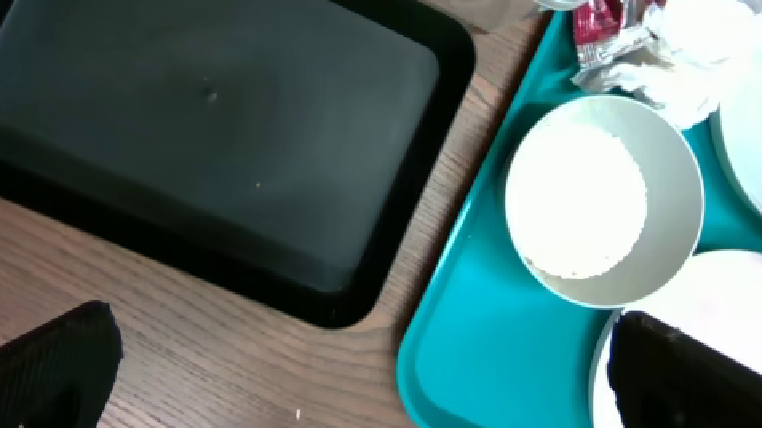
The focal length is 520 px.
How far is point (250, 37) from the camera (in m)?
0.316
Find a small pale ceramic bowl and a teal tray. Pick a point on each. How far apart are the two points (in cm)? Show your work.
Small pale ceramic bowl: pixel (622, 115), depth ≈ 31.0 cm
Teal tray: pixel (494, 363), depth ≈ 32.8 cm
Gap across the image ≈ 17.2 cm
Depth gap = 32.8 - 31.0 = 1.8 cm
Straight-line distance = √(gap across the image² + depth gap²) = √(17.2² + 1.8²) = 17.3 cm
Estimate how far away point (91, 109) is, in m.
0.304
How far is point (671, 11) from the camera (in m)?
0.300
